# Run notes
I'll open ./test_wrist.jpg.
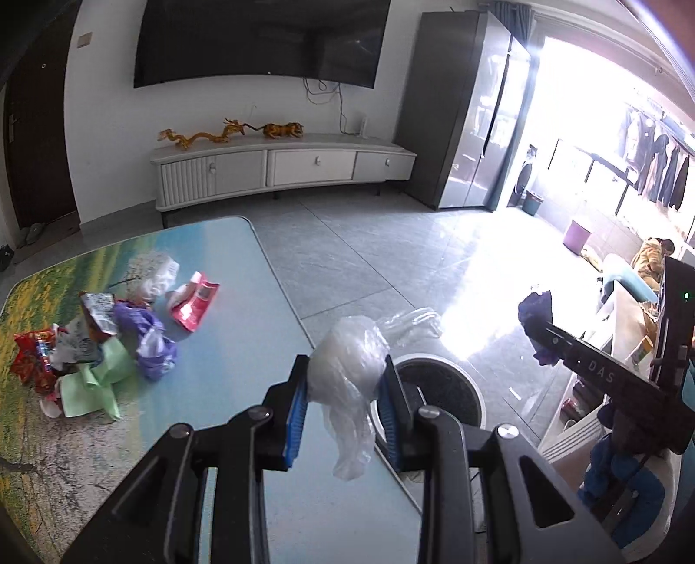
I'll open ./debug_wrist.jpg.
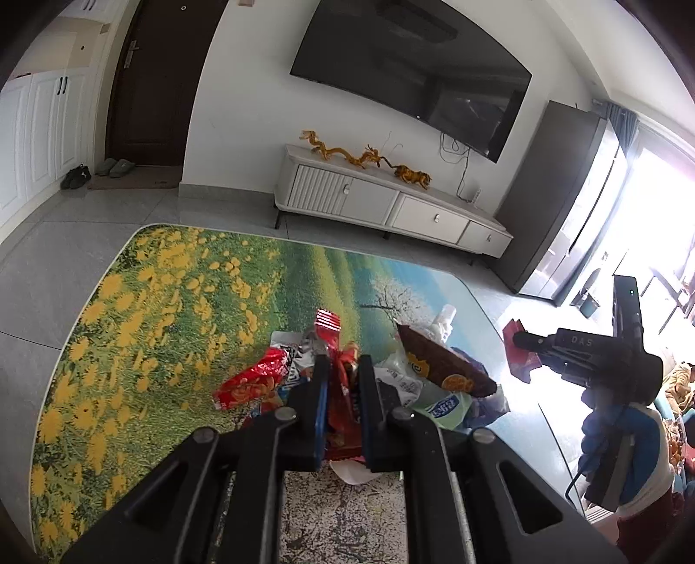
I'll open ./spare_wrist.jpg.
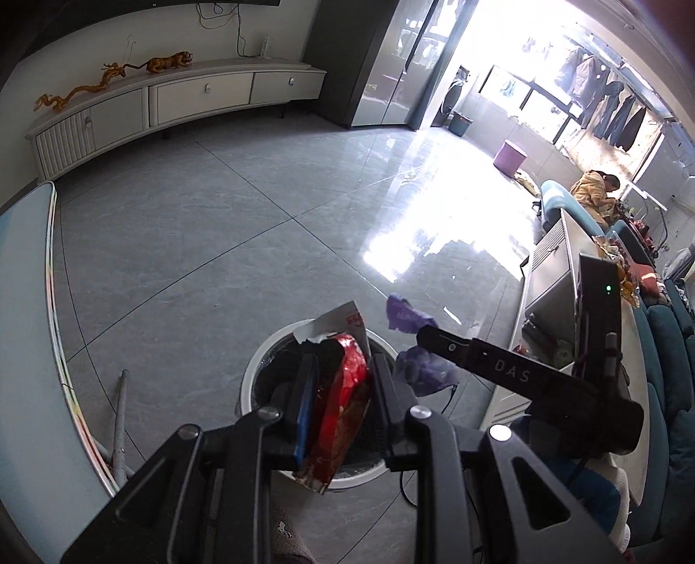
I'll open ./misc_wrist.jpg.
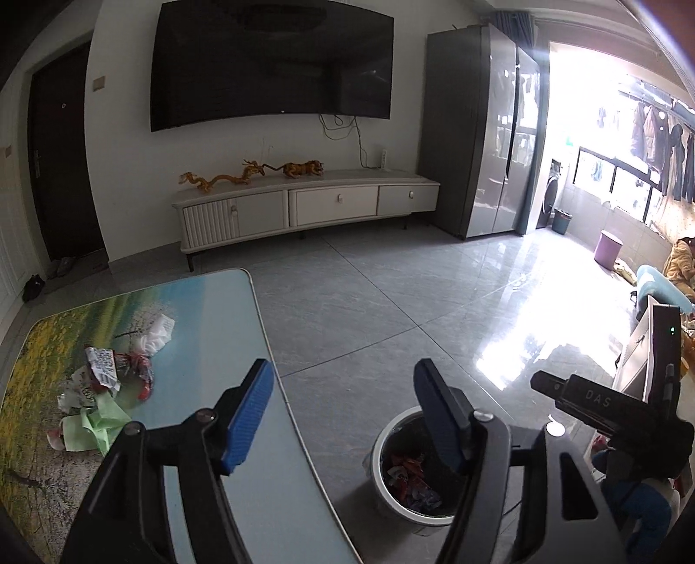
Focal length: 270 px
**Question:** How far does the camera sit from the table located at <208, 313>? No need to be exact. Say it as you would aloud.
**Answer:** thirty-eight centimetres

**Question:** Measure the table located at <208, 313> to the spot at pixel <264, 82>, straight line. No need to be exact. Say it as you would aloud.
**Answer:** one hundred forty-nine centimetres

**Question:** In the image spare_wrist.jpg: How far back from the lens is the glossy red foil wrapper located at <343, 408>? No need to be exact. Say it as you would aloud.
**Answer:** ten centimetres

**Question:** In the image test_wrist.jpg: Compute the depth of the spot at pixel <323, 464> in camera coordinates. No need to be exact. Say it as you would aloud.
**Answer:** nineteen centimetres

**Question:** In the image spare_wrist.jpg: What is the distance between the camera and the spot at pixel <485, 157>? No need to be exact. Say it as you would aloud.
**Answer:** two hundred sixty-four centimetres

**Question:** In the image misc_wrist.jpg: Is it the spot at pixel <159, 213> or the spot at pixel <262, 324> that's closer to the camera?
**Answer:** the spot at pixel <262, 324>

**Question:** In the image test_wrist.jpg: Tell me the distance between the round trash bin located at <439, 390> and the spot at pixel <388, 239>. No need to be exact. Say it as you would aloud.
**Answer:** one hundred five centimetres

